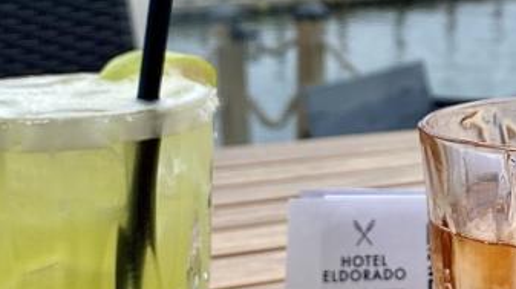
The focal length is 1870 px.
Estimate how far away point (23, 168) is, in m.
0.516
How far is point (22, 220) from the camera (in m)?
0.516
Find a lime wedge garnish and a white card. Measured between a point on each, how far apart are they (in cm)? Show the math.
Lime wedge garnish: at (170, 66), depth: about 58.9 cm
White card: at (359, 274), depth: about 61.5 cm
Offset across the image: about 9.0 cm
Depth offset = 61.5 - 58.9 = 2.6 cm
Distance = sqrt(offset across the image^2 + depth offset^2) = sqrt(9.0^2 + 2.6^2) = 9.4 cm
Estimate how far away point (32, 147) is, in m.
0.515
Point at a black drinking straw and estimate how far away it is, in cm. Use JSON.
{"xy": [149, 152], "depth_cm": 52.8}
